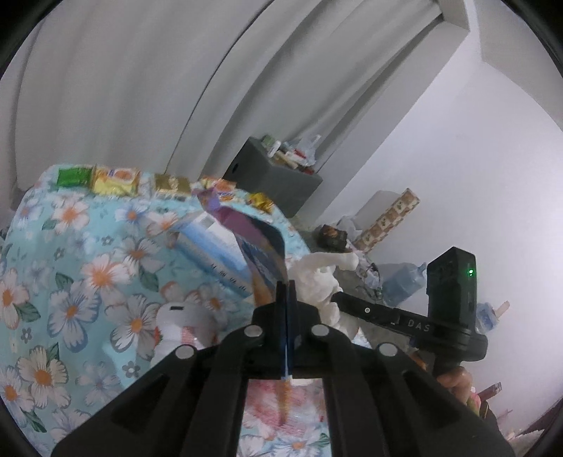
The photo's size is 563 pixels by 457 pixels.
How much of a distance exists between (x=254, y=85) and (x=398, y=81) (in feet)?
3.602

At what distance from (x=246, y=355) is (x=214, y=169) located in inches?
49.42

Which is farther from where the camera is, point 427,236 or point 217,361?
point 427,236

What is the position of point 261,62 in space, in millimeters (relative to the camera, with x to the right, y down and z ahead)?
(-91, -784, 745)

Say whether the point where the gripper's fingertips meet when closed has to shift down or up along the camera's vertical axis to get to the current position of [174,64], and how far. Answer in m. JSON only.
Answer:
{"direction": "up", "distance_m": 0.740}

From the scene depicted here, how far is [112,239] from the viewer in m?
0.221

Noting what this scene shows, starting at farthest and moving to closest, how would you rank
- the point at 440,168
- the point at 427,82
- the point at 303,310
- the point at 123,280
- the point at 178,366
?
the point at 440,168
the point at 427,82
the point at 123,280
the point at 303,310
the point at 178,366

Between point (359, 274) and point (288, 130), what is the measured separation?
1203 mm

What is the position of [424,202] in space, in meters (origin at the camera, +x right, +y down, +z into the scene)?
(1.231, -0.288, 1.567)

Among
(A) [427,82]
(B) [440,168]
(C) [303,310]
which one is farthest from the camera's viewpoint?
(B) [440,168]

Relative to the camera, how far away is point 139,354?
0.160 m

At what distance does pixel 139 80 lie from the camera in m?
0.569

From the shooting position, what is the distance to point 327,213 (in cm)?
169.4

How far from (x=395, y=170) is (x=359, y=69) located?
0.966 meters

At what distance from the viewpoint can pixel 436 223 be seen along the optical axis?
4.942 feet

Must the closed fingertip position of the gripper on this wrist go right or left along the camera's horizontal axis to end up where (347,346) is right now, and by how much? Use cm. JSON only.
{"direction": "right", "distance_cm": 2.4}

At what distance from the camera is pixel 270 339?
0.078 metres

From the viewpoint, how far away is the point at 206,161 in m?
1.077

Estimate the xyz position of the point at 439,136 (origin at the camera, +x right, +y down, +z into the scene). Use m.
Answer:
(1.397, -0.883, 1.398)

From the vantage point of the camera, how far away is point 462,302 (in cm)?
13.6

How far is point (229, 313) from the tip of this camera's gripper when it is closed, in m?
0.165

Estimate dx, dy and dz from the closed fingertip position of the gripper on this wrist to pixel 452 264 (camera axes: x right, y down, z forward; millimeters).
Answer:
(158, -8, 23)

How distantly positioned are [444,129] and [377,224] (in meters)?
1.116

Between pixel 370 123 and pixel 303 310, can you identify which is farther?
pixel 370 123

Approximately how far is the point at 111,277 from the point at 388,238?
1.967 meters

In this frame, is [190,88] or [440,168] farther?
[440,168]

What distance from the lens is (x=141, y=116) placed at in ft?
2.287
